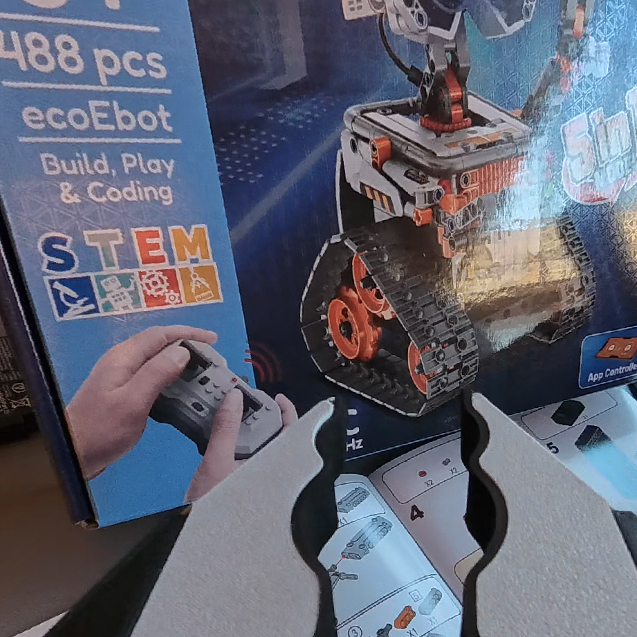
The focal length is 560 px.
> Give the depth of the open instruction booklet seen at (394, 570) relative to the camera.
197 mm
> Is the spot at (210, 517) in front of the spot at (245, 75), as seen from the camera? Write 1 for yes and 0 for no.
1
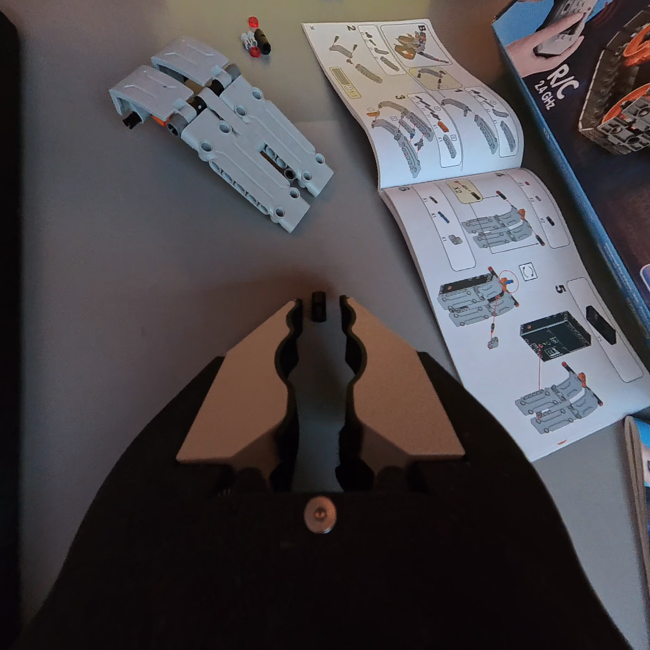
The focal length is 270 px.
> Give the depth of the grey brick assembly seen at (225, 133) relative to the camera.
147 mm
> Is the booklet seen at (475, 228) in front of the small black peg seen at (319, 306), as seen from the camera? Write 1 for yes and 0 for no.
0
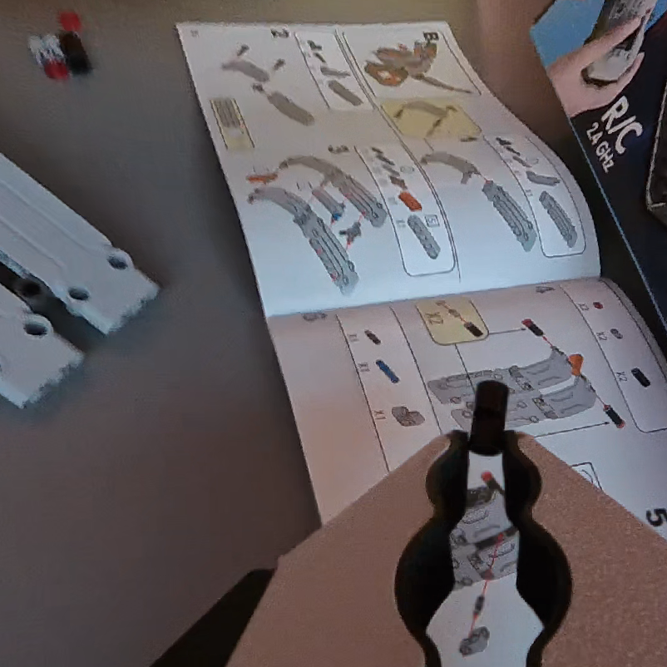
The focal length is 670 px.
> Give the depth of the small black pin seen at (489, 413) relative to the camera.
141 mm
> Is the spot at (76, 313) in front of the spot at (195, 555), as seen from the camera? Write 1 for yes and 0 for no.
0
